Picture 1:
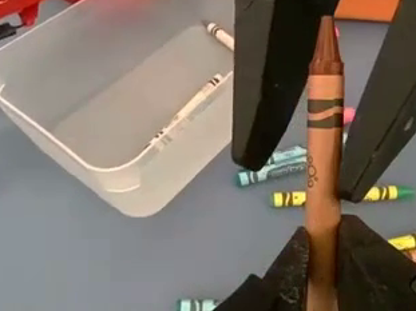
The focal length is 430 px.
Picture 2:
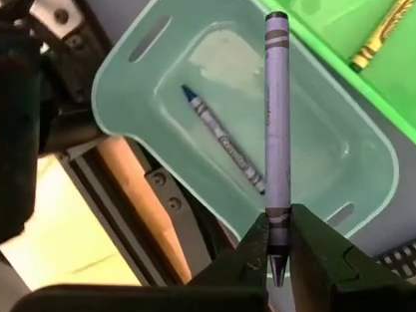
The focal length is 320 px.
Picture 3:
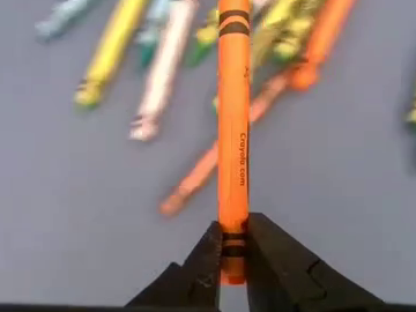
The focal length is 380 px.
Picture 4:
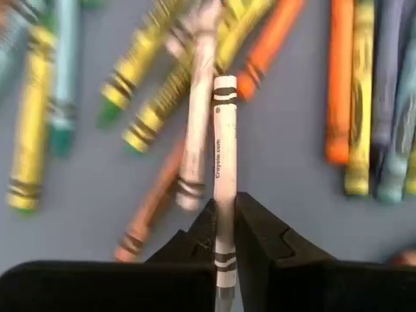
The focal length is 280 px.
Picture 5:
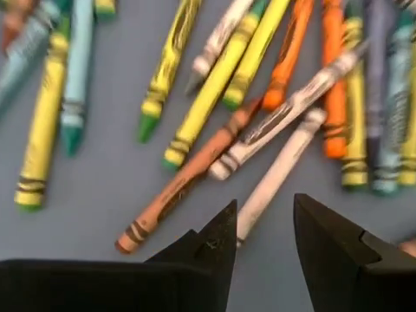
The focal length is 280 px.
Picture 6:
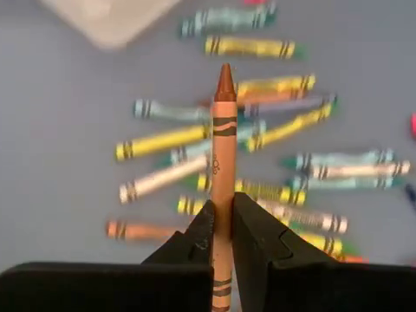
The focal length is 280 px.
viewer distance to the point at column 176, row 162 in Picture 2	216 mm.
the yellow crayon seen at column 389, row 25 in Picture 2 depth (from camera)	179 mm.
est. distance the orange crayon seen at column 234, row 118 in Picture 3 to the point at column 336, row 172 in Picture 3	94 mm.
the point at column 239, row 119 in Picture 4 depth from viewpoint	125 mm.
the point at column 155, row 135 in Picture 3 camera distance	178 mm.
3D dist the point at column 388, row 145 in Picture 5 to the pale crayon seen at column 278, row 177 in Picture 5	51 mm.
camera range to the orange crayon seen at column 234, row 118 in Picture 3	100 mm.
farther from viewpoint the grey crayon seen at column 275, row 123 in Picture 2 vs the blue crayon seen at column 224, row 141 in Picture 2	The blue crayon.
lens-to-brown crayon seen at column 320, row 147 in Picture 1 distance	97 mm.
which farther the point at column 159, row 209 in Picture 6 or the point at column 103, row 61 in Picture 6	The point at column 103, row 61 in Picture 6.
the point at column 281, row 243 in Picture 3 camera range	84 mm.
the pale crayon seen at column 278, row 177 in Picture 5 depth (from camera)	120 mm.
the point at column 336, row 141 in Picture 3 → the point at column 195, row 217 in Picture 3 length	74 mm.
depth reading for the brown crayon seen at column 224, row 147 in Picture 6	100 mm.
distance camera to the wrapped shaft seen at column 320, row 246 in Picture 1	91 mm.
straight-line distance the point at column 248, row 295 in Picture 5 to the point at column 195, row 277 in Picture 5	95 mm.
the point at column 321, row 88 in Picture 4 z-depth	127 mm.
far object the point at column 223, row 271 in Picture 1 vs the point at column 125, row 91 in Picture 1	The point at column 125, row 91 in Picture 1.
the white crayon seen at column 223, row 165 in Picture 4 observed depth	103 mm.
